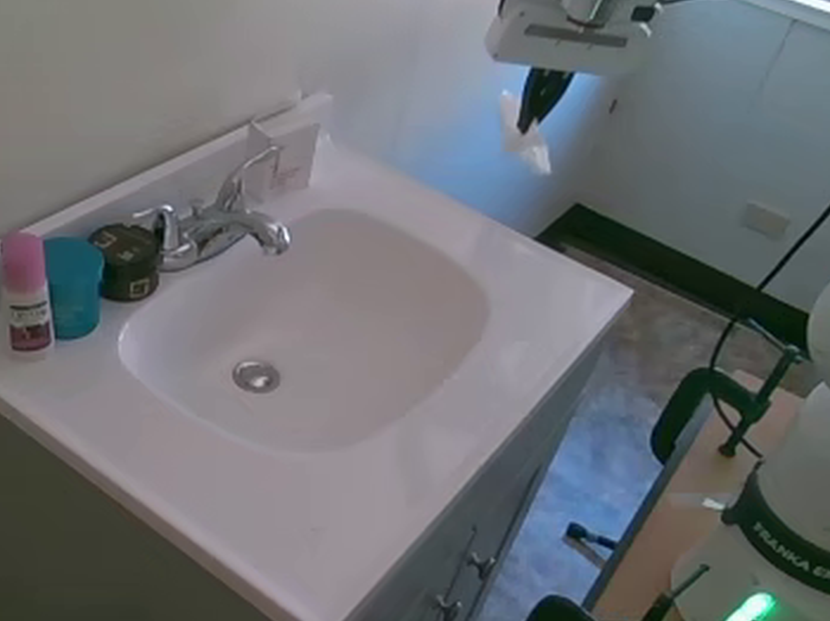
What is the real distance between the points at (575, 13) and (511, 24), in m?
0.07
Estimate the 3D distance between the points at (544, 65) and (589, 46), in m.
0.06
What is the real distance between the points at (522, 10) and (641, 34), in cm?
16.0
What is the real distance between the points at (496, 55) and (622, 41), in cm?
16.1
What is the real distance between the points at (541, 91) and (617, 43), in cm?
10.2
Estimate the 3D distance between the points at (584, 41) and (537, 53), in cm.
5.9
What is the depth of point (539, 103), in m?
1.19
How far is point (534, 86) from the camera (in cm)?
116.6
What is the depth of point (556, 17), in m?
1.09
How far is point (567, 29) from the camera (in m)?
1.11
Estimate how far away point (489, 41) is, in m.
1.11
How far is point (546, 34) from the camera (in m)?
1.11
